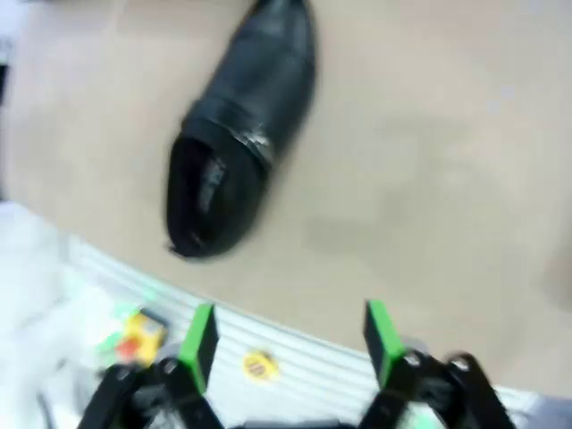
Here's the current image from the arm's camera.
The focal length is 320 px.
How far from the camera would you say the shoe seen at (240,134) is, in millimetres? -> From where the picture was taken, the shoe seen at (240,134) is about 241 millimetres away.
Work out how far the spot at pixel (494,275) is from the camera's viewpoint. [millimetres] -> The spot at pixel (494,275) is at a depth of 289 millimetres.
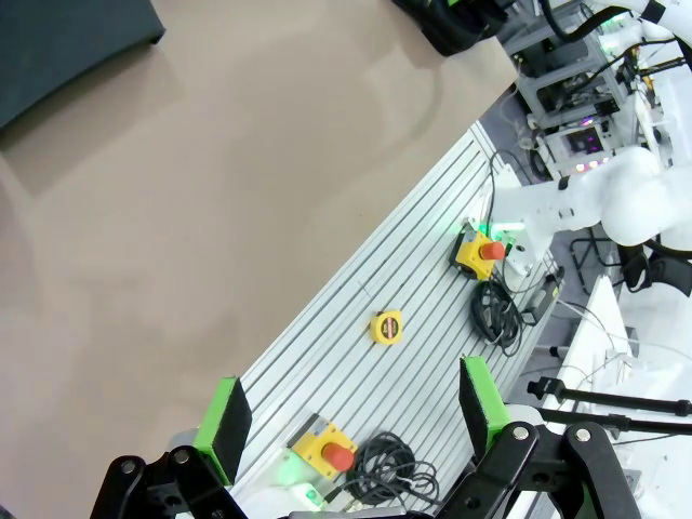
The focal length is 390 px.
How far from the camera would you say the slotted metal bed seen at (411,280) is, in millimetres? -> From where the picture was taken, the slotted metal bed seen at (411,280) is about 756 millimetres away.
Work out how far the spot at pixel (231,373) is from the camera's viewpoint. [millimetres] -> The spot at pixel (231,373) is at a depth of 425 millimetres.
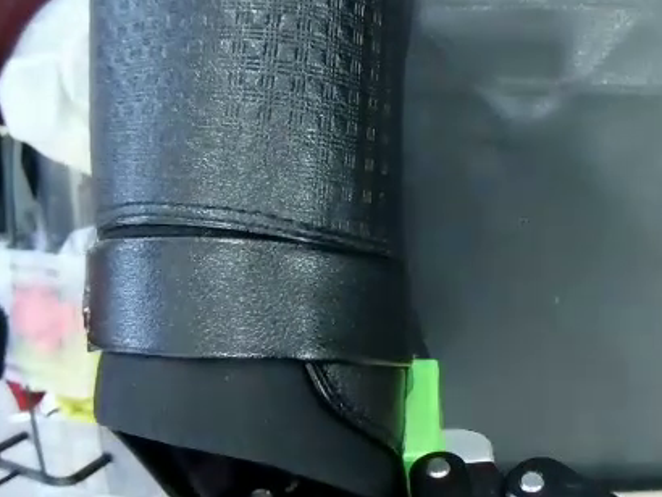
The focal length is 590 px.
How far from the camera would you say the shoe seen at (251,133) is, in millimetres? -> From where the picture was taken, the shoe seen at (251,133) is about 97 millimetres away.
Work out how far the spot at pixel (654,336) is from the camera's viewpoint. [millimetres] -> The spot at pixel (654,336) is at a depth of 211 millimetres.
